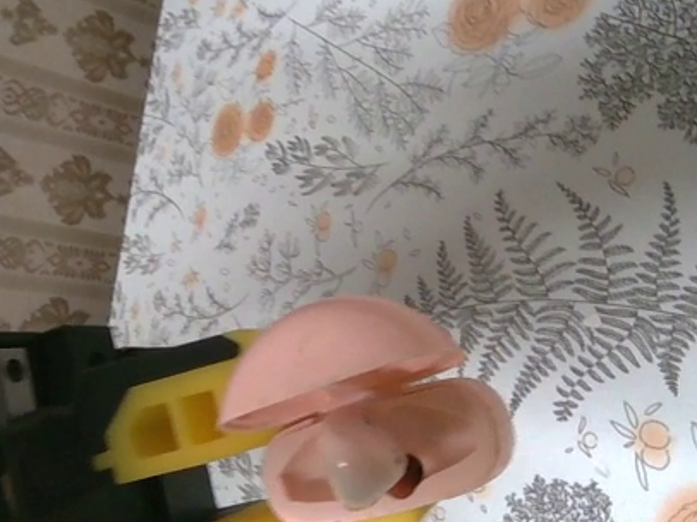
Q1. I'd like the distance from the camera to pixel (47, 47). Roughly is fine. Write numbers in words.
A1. twenty-four inches

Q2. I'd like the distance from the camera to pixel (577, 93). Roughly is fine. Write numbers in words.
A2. twelve inches

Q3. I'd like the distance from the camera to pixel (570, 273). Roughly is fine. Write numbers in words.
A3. eleven inches

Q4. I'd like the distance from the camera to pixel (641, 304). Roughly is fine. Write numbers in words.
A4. ten inches

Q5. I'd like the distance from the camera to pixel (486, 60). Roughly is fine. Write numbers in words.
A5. thirteen inches

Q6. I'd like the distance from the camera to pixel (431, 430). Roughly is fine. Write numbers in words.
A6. five inches

